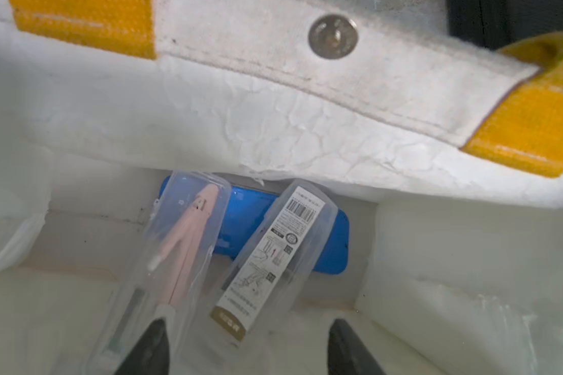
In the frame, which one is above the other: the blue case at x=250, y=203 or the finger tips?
The blue case at x=250, y=203.
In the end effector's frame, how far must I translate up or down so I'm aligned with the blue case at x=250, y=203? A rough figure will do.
Down: 3 inches.
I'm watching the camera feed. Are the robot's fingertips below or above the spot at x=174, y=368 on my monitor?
Above.
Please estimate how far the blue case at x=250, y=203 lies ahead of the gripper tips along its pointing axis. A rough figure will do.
6 inches.
